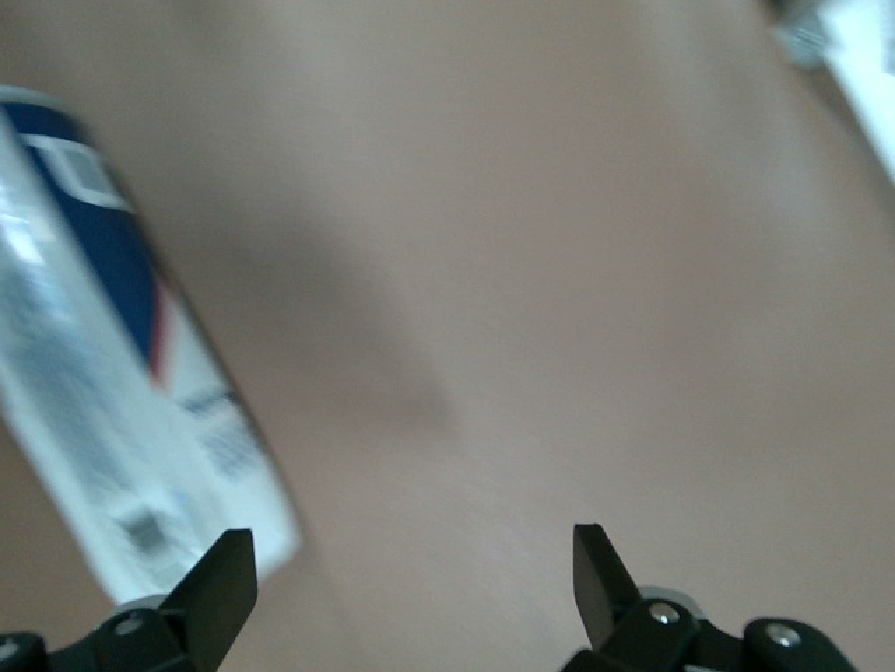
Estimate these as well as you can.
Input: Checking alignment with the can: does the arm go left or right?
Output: Measured against the claw, the can lies left.
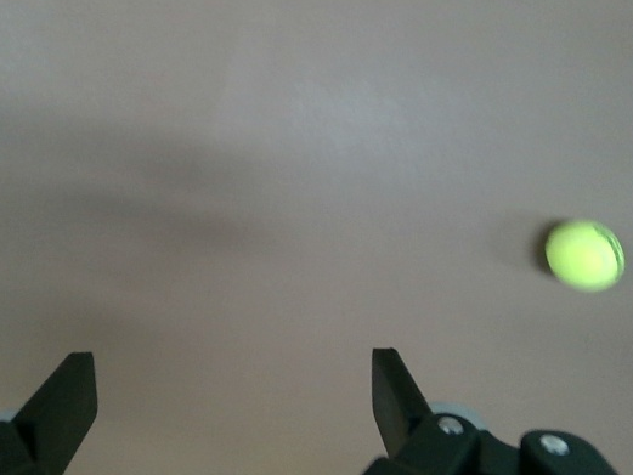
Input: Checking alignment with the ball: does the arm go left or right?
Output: Measured against the claw, the ball lies right.
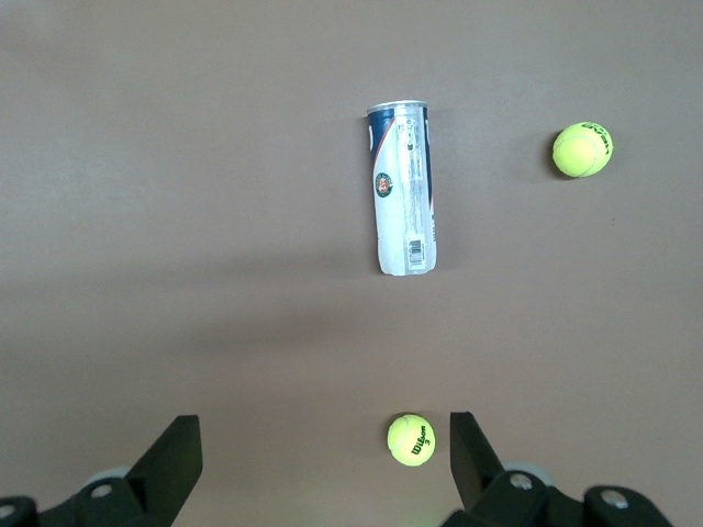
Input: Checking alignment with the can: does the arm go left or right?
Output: Measured against the claw, the can lies right.
